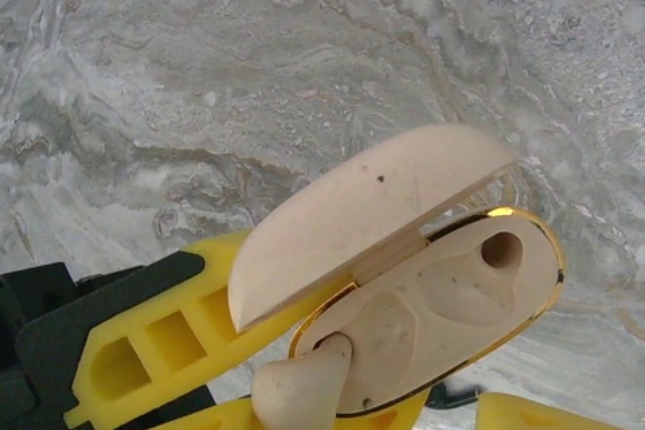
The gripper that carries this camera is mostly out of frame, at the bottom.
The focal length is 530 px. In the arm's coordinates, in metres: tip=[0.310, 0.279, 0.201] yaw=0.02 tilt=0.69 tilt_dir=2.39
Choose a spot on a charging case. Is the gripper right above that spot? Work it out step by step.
Charging case: at (453, 290)
Spot straight below the gripper: (373, 422)
Gap right in the picture ≈ 0.010 m
Gap up in the picture ≈ 0.023 m
Picture right, in the arm's axes = (cos(yaw), sin(yaw)) = (cos(0.02), sin(0.02)) = (1.000, 0.020)
Picture up, in the arm's axes = (-sin(yaw), cos(yaw)) = (-0.020, 1.000)
Move = gap right × picture right + gap up × picture up = 0.010 × (1.000, 0.020) + 0.023 × (-0.020, 1.000) = (0.010, 0.023) m
Target = tip + move = (0.310, 0.279) + (0.010, 0.023) = (0.320, 0.302) m
Distance to move = √(0.010² + 0.023²) = 0.025 m
Lined up (within 0.02 m)? 0.025 ≥ 0.02, so no
